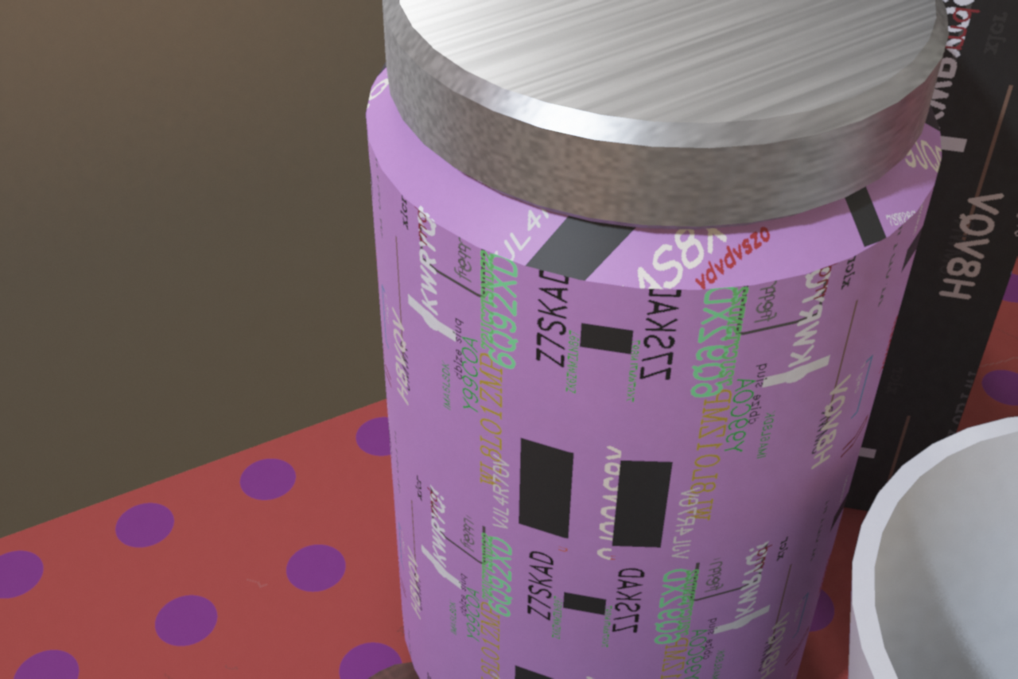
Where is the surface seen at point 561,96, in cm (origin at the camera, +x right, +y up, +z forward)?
(0.6, 2.8, 15.0)

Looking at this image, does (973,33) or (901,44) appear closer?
(901,44)

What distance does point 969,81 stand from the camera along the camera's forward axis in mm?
217

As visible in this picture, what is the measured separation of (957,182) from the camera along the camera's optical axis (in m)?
0.23

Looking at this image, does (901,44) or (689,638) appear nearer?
(901,44)

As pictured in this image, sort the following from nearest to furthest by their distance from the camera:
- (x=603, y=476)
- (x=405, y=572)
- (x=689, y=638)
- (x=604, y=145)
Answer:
(x=604, y=145) < (x=603, y=476) < (x=689, y=638) < (x=405, y=572)

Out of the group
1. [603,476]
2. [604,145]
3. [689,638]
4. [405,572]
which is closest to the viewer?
[604,145]

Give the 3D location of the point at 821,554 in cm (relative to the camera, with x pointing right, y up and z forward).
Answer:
(5.1, -3.5, 21.4)

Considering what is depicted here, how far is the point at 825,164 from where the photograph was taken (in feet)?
0.50

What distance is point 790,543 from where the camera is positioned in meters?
0.20

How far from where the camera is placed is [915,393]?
264 mm

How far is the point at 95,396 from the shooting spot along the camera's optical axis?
0.67 metres

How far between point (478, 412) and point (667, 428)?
0.03 metres

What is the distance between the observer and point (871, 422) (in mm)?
272

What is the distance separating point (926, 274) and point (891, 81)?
9.9 cm

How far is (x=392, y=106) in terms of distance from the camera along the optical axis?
0.18 metres

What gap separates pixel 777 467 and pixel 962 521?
0.148ft

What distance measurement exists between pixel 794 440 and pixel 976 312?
0.09 metres

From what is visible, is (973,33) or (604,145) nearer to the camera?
(604,145)

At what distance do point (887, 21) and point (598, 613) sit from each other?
96mm

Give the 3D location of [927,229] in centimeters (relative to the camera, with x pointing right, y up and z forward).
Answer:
(7.7, 2.0, 23.8)

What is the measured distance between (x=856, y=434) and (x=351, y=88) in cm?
47.7

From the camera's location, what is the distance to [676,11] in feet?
0.54
